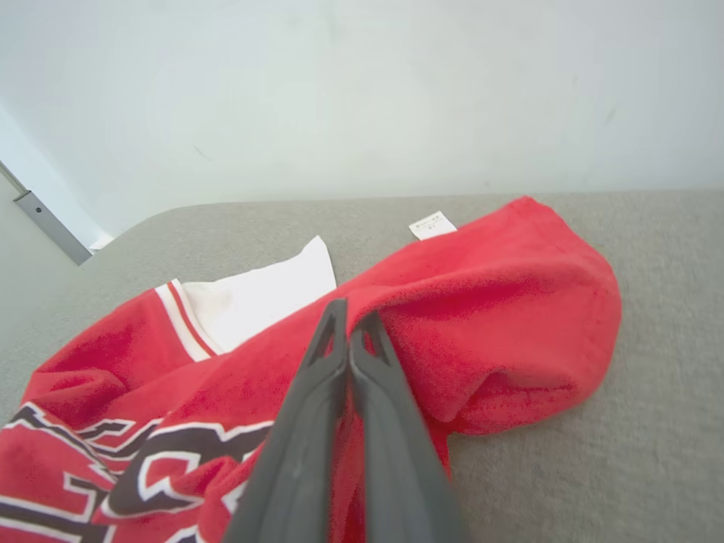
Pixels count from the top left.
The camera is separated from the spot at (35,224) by 88 centimetres.
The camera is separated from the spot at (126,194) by 76 centimetres.
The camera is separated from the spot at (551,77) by 36 centimetres.
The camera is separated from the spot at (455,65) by 38 centimetres.
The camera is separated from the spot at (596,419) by 12 centimetres.
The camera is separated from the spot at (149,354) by 21 centimetres.
